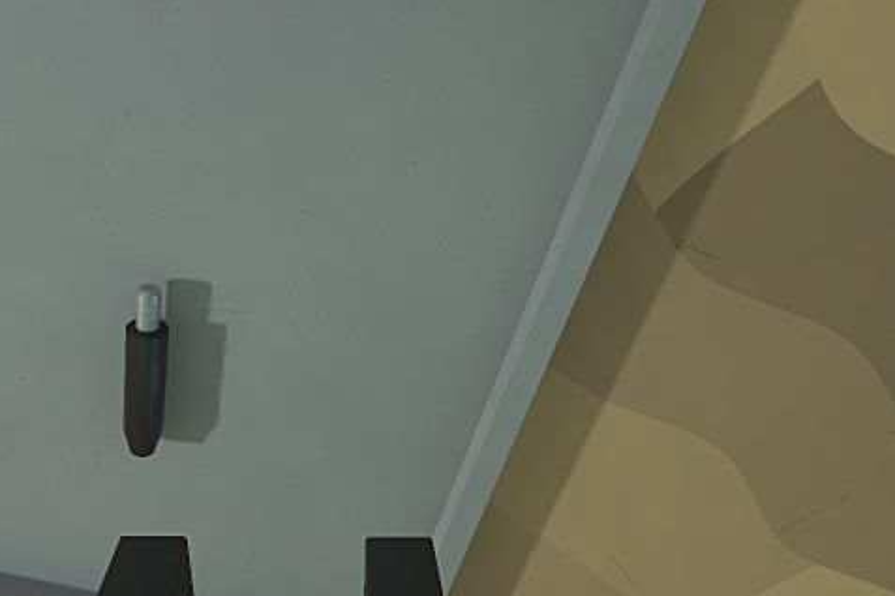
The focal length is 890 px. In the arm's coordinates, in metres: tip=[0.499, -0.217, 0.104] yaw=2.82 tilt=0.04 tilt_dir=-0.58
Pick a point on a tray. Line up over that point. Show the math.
Tray: pixel (276, 233)
Where the gripper would land: (324, 272)
Error right in the picture ≈ -0.010 m
Error up in the picture ≈ 0.009 m
Picture right, in the arm's axes = (cos(yaw), sin(yaw)) = (cos(2.82), sin(2.82)) = (-0.949, 0.316)
Picture up, in the arm's axes = (-sin(yaw), cos(yaw)) = (-0.316, -0.949)
Move = error right × picture right + error up × picture up = -0.010 × (-0.949, 0.316) + 0.009 × (-0.316, -0.949) = (0.007, -0.012) m
New position = tip + move = (0.499, -0.217) + (0.007, -0.012) = (0.506, -0.229) m
Length of the move = √(0.007² + (-0.012)²) = 0.014 m
Lined up before moving (within 0.02 m)? 0.014 < 0.02, so yes
